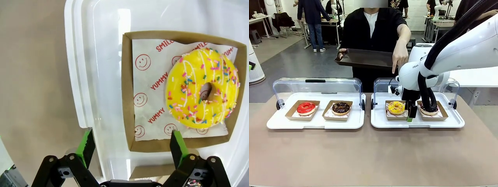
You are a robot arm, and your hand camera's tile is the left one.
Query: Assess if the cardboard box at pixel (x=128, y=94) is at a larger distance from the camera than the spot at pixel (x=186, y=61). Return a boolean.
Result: true
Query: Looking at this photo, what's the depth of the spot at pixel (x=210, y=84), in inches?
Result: I'd estimate 6.0 inches.
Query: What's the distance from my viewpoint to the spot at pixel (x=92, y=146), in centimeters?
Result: About 13.0 centimeters from the camera.
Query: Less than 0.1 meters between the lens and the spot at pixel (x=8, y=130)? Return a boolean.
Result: false
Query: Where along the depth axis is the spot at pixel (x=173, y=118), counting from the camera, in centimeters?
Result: Roughly 17.5 centimeters.
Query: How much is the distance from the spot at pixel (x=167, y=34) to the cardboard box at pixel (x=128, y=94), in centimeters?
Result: roughly 7.5 centimeters
